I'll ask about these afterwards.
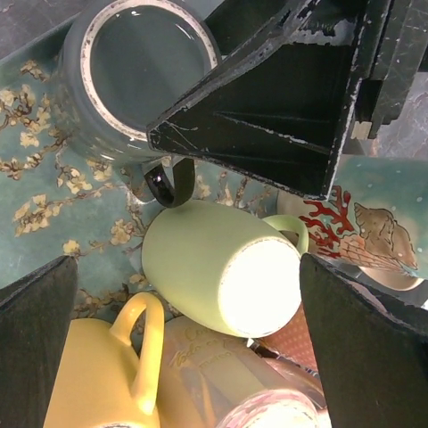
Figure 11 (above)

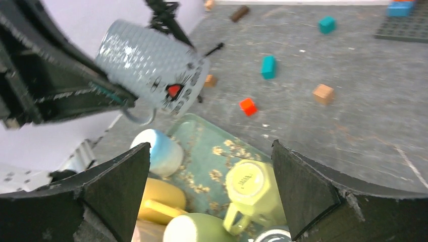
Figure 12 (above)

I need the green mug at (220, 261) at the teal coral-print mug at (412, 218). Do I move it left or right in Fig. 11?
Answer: Right.
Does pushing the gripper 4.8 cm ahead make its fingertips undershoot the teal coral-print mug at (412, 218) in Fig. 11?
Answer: Yes.
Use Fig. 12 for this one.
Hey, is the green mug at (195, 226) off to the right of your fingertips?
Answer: No.
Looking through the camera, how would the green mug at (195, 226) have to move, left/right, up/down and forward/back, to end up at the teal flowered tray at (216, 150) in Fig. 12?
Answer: 3.1 cm to the right; 8.1 cm up; 17.9 cm forward.
